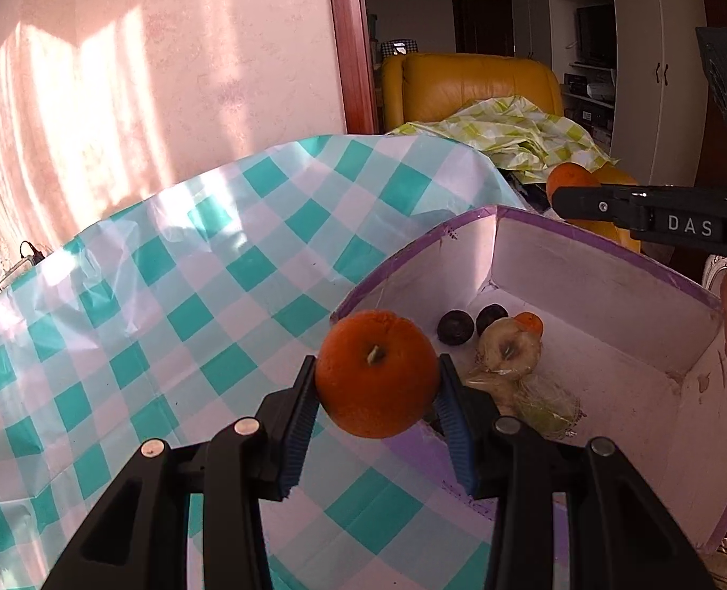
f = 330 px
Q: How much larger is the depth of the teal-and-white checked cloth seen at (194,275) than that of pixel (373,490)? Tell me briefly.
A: The teal-and-white checked cloth seen at (194,275) is farther by 20.3 cm.
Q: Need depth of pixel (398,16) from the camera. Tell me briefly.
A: It's 303.0 cm away.
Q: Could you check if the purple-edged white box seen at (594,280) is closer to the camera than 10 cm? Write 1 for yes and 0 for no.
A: 0
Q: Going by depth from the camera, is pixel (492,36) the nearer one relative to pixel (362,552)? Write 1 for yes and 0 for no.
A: 0
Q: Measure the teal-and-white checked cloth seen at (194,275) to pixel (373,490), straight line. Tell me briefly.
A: It comes to 37.1 cm.
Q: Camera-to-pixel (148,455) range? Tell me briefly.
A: 6.2 cm from the camera.
